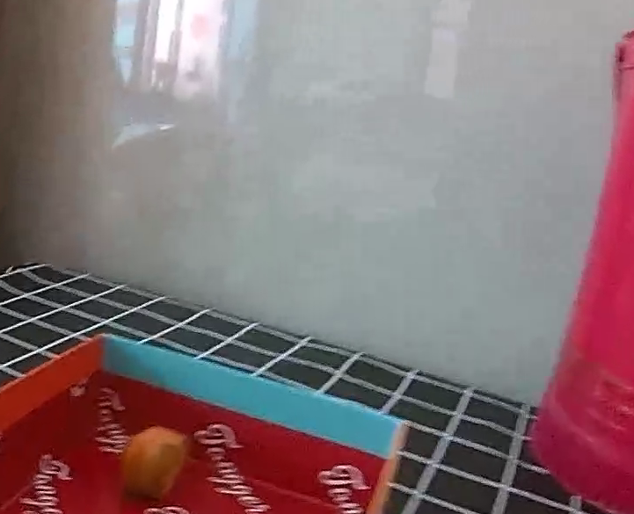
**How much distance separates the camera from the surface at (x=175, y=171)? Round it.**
~60 centimetres.

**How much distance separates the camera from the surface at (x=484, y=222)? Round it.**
~51 centimetres.

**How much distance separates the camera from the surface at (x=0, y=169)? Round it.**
~68 centimetres.

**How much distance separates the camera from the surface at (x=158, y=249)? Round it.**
~62 centimetres.

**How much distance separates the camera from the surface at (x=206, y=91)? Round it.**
~58 centimetres.

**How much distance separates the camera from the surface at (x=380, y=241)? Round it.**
~54 centimetres.

